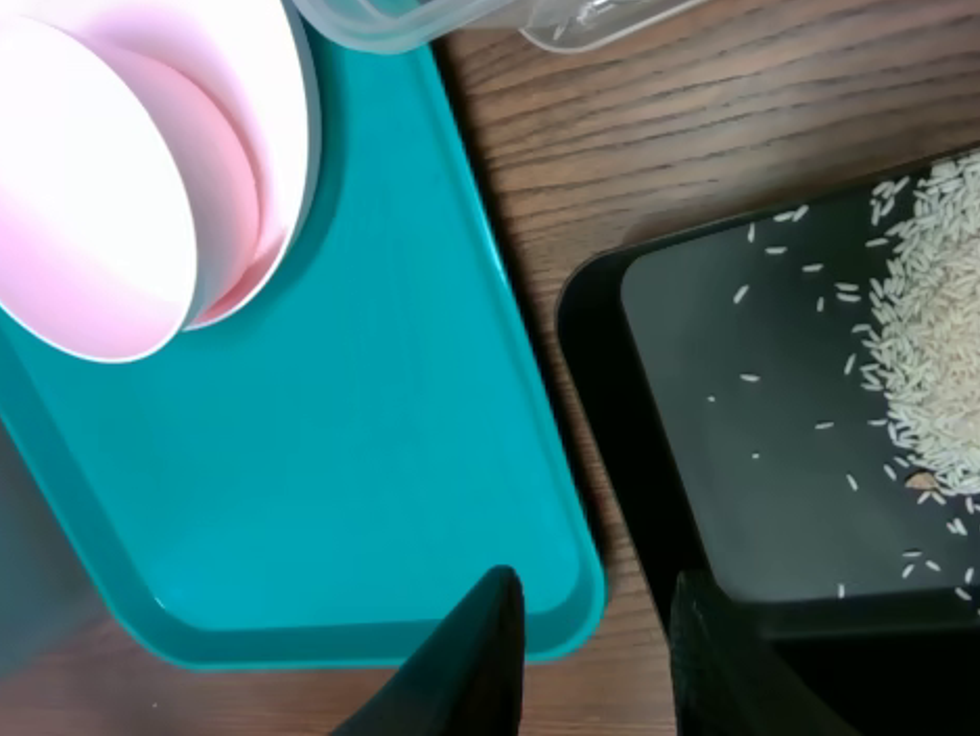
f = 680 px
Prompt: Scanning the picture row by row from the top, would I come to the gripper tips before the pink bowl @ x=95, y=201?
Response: no

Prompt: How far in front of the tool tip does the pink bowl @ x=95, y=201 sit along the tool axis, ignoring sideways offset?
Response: 214 mm

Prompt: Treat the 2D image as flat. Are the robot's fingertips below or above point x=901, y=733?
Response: above

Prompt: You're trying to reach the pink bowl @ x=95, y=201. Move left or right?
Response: left

